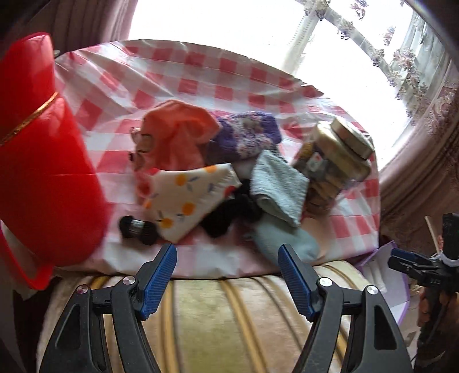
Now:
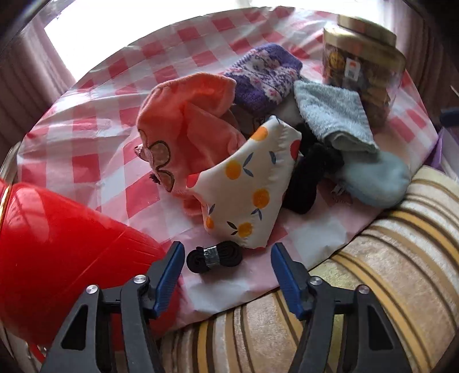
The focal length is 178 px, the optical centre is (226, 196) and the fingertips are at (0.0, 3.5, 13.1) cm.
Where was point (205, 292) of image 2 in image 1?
[118, 250]
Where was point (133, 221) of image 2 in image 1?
[98, 176]
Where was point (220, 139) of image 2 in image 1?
[188, 158]
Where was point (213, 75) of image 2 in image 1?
[211, 116]
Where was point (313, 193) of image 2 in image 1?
[225, 226]
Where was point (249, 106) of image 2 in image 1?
[221, 148]
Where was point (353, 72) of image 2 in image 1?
[314, 163]
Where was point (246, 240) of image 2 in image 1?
[163, 230]
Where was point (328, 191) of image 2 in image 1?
[240, 234]
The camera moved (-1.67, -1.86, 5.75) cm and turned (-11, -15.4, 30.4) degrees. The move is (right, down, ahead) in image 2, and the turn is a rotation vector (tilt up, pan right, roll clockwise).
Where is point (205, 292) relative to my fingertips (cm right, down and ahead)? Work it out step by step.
Same point in image 1: (118, 250)
Lens distortion: too large to triangulate
Depth by eye: about 14.8 cm
Right of the camera: about -2.0 cm
Down from the camera: about 8.9 cm
From the fingertips = (right, down, depth) - fingertips = (-2.0, 8.9, 14.8) - (0.0, 3.5, 13.1) = (-2.0, 5.4, 1.7) cm
Between the fingers? no
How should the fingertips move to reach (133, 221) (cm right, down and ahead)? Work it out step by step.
Same point in image 1: (98, 176)
Lens distortion: too large to triangulate
Depth by eye: about 20.3 cm
Right of the camera: about -11.9 cm
Down from the camera: about 3.2 cm
From the fingertips = (right, down, depth) - fingertips = (-11.9, 3.2, 20.3) - (0.0, 3.5, 13.1) = (-11.9, -0.3, 7.2) cm
Between the fingers? no
